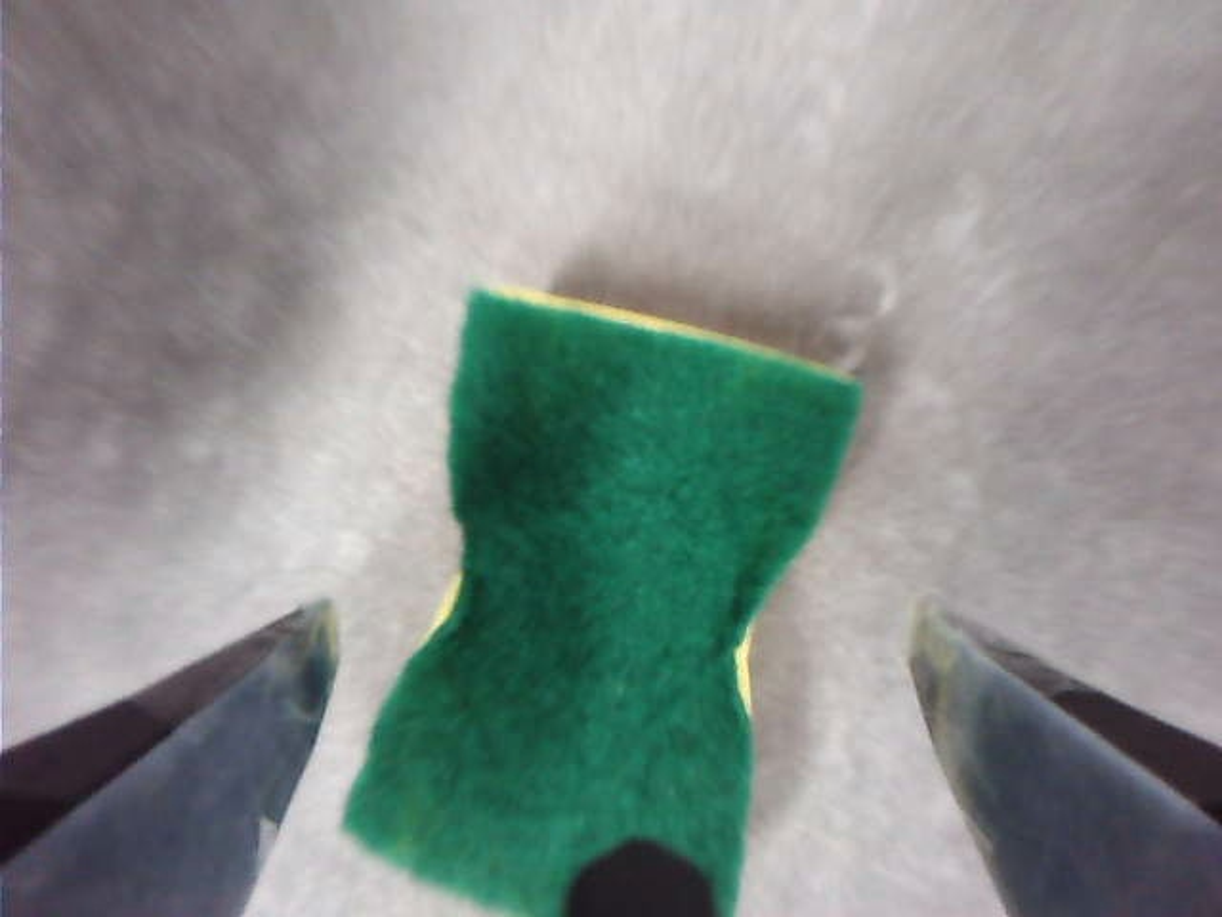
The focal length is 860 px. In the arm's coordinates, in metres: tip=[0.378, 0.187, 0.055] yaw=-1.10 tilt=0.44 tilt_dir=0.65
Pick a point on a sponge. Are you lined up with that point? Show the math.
Sponge: at (646, 463)
Going straight down, the gripper lands at: (625, 622)
Offset right in the picture ≈ 0.002 m
Offset up in the picture ≈ 0.025 m
Picture right, in the arm's axes = (cos(yaw), sin(yaw)) = (cos(-1.10), sin(-1.10)) = (0.454, -0.891)
Picture up, in the arm's axes = (-sin(yaw), cos(yaw)) = (0.891, 0.454)
Move = offset right × picture right + offset up × picture up = 0.002 × (0.454, -0.891) + 0.025 × (0.891, 0.454) = (0.023, 0.010) m
Target = tip + move = (0.378, 0.187) + (0.023, 0.010) = (0.401, 0.197) m
Length of the move = √(0.023² + 0.010²) = 0.025 m
Lined up (within 0.02 m)? 0.025 ≥ 0.02, so no
